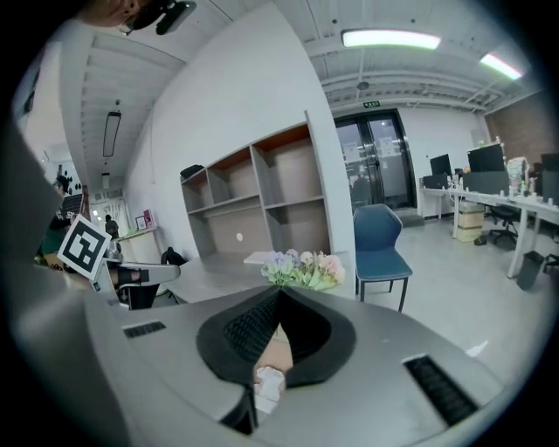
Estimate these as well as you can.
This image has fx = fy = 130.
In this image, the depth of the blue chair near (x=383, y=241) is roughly 95.1cm.
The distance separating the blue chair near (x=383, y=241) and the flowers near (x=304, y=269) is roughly 95.8cm.
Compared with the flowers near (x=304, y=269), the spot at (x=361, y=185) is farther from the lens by 223.8cm.
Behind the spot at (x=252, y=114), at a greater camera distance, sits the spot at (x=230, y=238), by 26.8cm.
